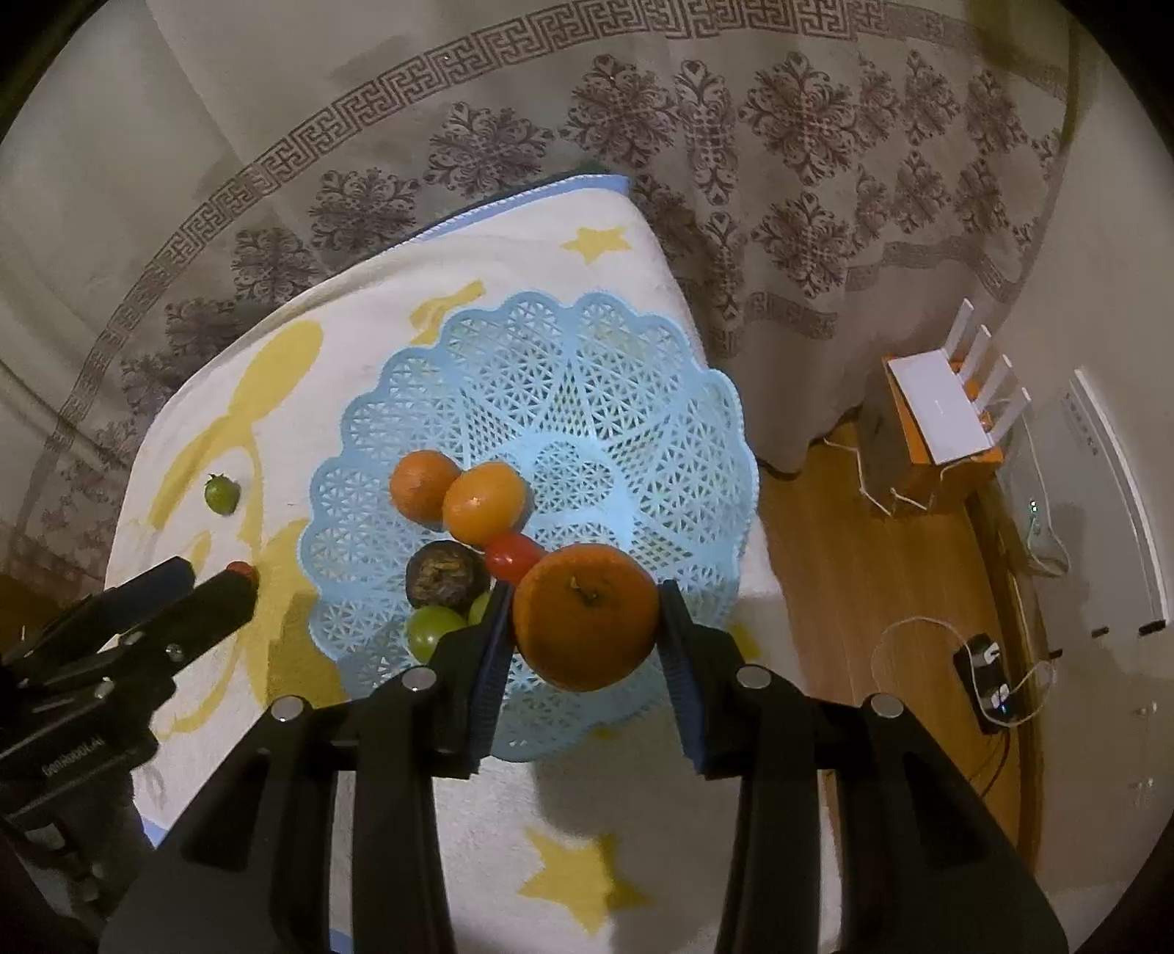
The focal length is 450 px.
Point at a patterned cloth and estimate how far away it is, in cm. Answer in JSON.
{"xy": [601, 846], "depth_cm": 15.1}
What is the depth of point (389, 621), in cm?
20.0
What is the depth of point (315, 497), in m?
0.21
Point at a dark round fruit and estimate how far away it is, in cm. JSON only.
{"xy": [446, 574], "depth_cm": 20.1}
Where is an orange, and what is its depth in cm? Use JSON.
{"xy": [588, 604], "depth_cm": 10.1}
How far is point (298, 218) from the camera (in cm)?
38.3
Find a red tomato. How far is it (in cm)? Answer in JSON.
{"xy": [511, 555], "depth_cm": 19.7}
